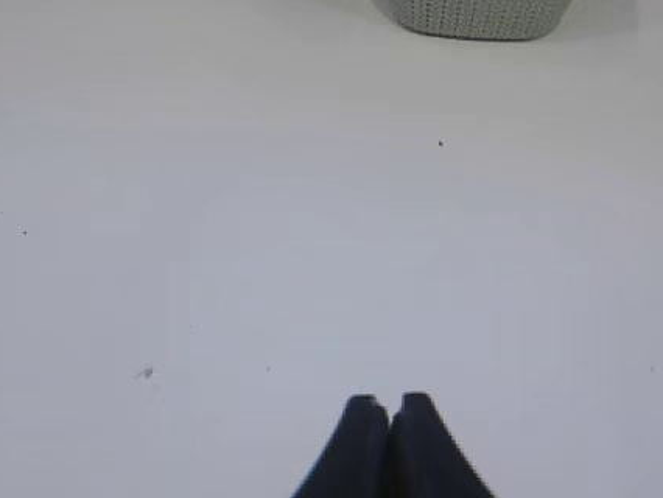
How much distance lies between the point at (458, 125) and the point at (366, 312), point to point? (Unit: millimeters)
Estimated: 155 mm.
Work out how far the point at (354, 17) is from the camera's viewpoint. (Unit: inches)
Around 21.7 in.
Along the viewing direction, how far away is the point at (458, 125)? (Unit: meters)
That's 0.482 m.
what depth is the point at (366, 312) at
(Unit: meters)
Looks like 0.394 m.
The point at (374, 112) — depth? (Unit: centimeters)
About 49.0 cm.
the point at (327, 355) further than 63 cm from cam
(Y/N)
N
